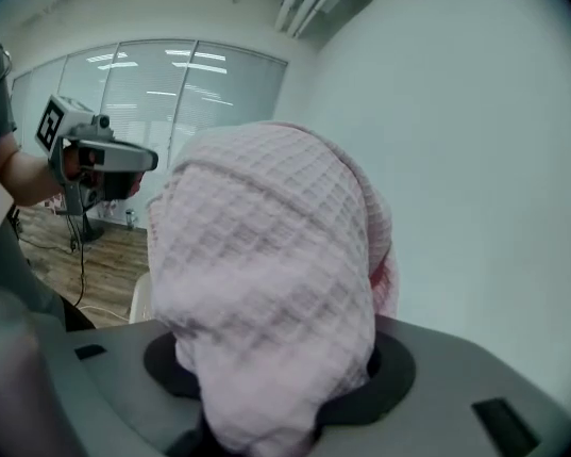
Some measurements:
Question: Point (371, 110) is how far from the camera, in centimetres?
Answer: 59.5 centimetres.

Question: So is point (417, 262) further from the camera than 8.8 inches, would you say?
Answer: Yes.

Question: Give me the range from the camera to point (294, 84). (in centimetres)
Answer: 144.2 centimetres.

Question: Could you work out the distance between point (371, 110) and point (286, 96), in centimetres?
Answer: 135.1 centimetres.

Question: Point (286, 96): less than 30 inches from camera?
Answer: No.

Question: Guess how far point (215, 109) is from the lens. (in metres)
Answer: 1.395 metres.

